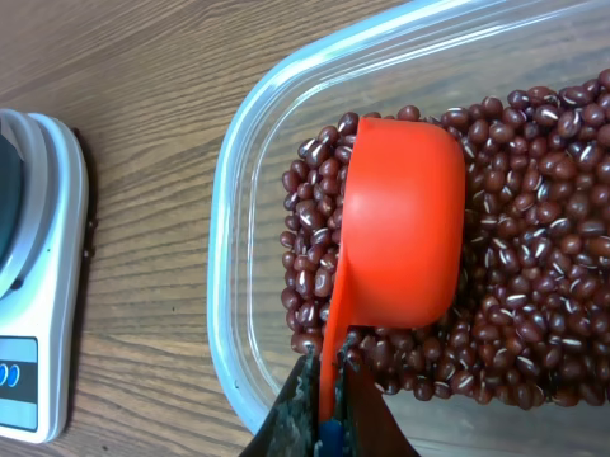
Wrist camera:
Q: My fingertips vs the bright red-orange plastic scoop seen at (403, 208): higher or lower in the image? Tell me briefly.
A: The fingertips are lower in the image.
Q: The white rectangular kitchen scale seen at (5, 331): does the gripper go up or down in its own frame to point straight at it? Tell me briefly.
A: Go down.
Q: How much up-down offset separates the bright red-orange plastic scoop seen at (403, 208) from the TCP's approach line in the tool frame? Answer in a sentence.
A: The TCP, moving up or down in the tool frame to center on the bright red-orange plastic scoop seen at (403, 208), needs to go 0.034 m up.
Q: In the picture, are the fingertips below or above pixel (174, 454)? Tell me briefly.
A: The fingertips appear above pixel (174, 454) in the picture.
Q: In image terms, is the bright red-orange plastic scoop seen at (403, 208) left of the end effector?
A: nope
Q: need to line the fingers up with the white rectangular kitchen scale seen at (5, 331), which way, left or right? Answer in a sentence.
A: To center on the white rectangular kitchen scale seen at (5, 331), the arm must translate left.
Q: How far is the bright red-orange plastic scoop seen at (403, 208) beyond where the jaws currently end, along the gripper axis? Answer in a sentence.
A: The approach-axis offset between the TCP and the bright red-orange plastic scoop seen at (403, 208) is 0.020 m.
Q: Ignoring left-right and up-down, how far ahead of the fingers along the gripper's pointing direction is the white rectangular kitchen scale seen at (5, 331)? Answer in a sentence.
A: The along-axis distance from the fingertips to the white rectangular kitchen scale seen at (5, 331) works out to 0.139 m.
